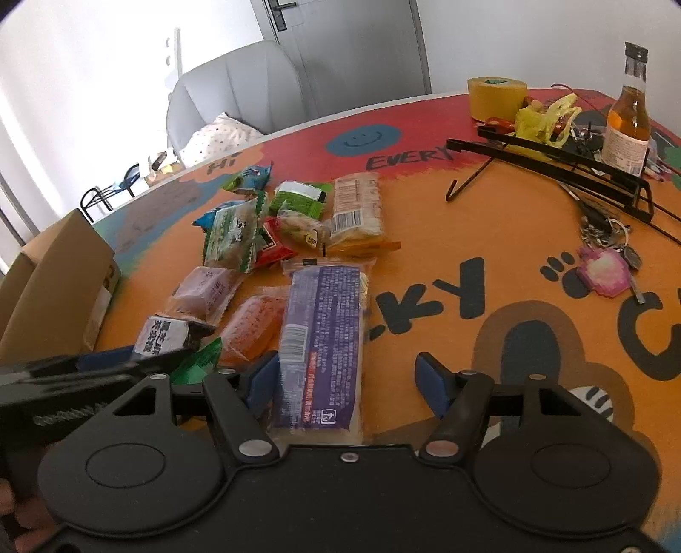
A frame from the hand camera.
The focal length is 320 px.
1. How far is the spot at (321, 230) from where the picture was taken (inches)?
Somewhere near 9.0 inches.
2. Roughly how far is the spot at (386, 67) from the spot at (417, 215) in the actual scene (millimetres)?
My estimate is 1813 millimetres.
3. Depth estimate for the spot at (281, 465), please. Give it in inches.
Close to 2.1 inches.
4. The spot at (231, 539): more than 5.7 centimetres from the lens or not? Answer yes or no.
No.
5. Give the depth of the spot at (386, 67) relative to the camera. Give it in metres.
About 1.584 metres.
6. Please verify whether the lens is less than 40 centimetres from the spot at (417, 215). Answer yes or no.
Yes.
